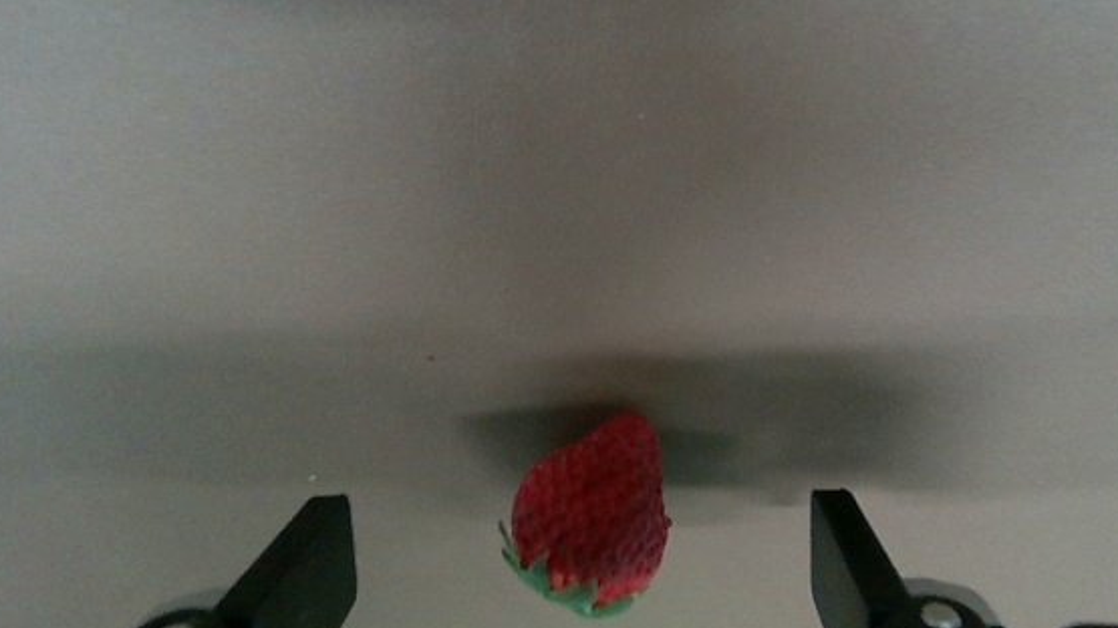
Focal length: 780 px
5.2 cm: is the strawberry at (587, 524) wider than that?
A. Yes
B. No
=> B. No
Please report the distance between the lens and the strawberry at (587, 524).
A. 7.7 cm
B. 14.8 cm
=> B. 14.8 cm
